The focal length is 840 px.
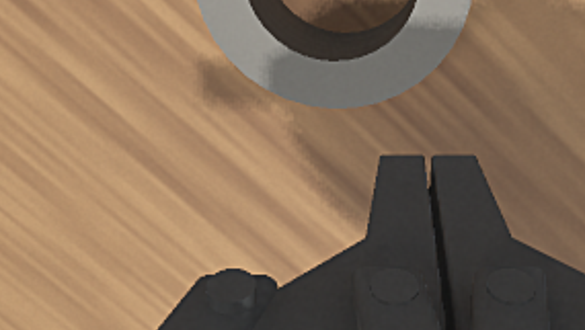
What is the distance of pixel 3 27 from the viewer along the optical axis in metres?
0.187

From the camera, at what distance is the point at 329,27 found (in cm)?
17.3

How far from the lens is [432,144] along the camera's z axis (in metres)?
0.181

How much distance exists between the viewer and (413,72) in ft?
0.507

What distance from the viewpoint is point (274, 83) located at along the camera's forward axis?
16.0 cm

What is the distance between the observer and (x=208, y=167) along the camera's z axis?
192 mm
